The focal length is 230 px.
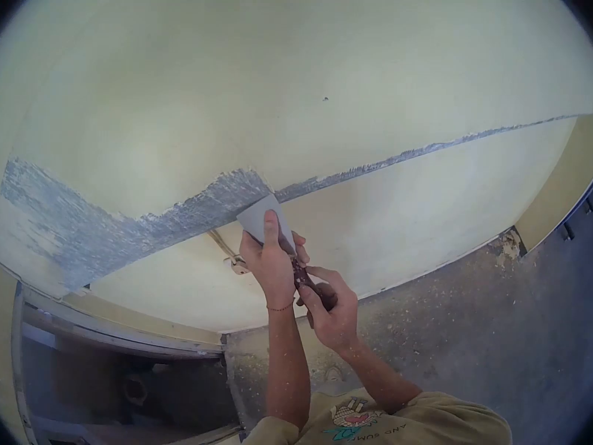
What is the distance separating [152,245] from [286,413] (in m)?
0.37

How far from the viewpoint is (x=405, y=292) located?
51.87 inches

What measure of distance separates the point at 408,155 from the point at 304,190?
16.3 cm

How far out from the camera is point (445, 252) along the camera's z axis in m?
1.06

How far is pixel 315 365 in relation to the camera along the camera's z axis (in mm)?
1265

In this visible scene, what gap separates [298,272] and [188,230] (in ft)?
0.61

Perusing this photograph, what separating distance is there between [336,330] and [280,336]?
2.99 inches

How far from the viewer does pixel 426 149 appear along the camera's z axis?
290 mm

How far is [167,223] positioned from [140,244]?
0.09 meters

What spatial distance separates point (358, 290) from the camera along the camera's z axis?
1162 millimetres

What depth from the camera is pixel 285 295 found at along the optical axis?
281 millimetres

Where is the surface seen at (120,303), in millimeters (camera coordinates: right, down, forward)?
(-726, 332, 693)

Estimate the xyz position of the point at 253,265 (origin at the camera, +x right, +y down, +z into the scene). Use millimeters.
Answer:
(-57, 56, 292)

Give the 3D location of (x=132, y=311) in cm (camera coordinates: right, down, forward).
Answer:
(-73.4, 39.7, 77.3)

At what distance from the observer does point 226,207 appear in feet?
1.02

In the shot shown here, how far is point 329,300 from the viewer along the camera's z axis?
1.049 ft

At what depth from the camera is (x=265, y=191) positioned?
305mm
